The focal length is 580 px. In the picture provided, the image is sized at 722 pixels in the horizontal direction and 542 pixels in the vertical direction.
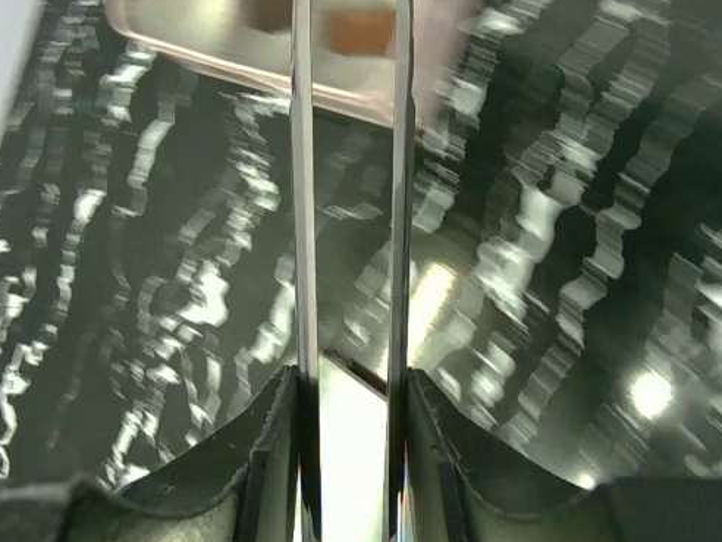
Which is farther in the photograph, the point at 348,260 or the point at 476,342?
the point at 348,260

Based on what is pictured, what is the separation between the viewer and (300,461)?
0.124 metres

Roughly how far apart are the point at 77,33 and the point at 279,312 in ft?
0.846

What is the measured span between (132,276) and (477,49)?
26.3cm

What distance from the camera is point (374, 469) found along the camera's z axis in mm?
319

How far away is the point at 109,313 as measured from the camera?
401mm

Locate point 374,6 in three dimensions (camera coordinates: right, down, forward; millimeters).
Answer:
(7, -133, 297)

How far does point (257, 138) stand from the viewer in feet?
1.165

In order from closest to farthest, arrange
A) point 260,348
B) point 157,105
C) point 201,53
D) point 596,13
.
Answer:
point 596,13 < point 201,53 < point 260,348 < point 157,105

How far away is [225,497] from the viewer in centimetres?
6.6

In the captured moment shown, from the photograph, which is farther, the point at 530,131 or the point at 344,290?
the point at 344,290

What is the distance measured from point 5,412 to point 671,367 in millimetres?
468

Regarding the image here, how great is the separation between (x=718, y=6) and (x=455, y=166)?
13.4cm

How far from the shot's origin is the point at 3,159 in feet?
1.466

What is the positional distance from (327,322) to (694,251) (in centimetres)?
19.0

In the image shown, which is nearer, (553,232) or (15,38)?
(553,232)

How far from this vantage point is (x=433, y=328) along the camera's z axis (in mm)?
308

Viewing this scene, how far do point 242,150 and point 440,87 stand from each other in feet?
0.424

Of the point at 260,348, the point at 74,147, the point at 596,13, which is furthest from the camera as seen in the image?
the point at 74,147

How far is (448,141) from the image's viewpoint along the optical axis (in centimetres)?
30.8

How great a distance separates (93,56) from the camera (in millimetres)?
410

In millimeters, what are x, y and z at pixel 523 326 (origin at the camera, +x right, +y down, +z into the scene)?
(82, 28, 290)

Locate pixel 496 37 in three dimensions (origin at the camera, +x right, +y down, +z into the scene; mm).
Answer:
(69, -119, 299)
